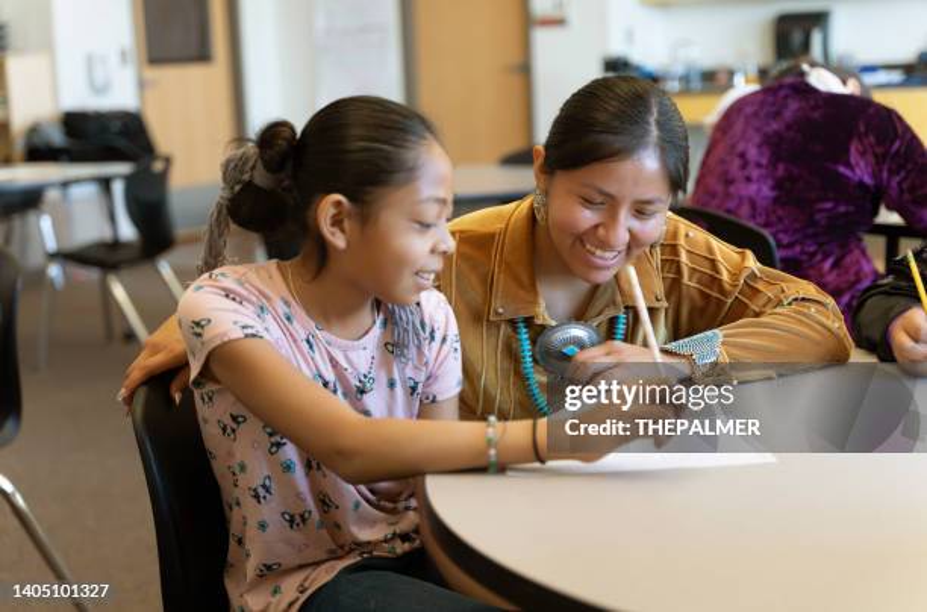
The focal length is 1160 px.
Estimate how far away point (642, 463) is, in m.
1.020
